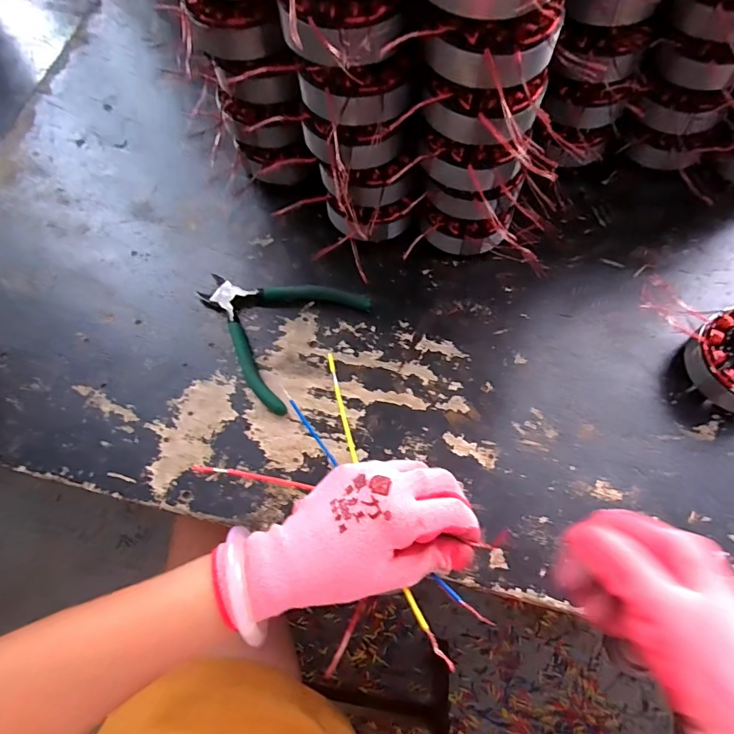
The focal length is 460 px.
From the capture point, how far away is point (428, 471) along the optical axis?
0.278 meters

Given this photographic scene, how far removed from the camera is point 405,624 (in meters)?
0.780

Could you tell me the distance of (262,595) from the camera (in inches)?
9.63

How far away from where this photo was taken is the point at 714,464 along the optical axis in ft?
1.140

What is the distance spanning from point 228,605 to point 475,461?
0.680 ft

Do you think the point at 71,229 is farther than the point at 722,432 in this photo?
Yes

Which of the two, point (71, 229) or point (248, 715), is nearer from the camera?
point (248, 715)

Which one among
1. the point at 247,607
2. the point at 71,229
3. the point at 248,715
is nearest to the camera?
the point at 247,607

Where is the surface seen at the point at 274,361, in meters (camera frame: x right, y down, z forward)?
(-0.080, -0.003, 0.405)

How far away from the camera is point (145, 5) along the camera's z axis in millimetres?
614

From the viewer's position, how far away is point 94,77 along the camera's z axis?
0.547 m

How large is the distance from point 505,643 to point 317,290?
721 mm

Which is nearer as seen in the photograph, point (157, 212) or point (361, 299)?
point (361, 299)

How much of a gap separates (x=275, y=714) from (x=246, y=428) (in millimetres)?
251

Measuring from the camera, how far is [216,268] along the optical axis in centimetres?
44.4

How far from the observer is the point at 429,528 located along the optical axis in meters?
0.251

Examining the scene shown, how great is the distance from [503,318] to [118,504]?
858 millimetres

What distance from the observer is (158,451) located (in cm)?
36.7

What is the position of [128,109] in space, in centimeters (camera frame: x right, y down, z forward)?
(-25.7, -27.4, 53.6)

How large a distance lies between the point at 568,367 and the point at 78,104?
575mm

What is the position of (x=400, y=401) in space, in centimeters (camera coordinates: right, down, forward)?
(2.9, 3.1, 38.5)

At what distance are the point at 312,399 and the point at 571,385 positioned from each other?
223mm

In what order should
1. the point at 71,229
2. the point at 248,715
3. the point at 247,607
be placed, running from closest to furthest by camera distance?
the point at 247,607 → the point at 248,715 → the point at 71,229
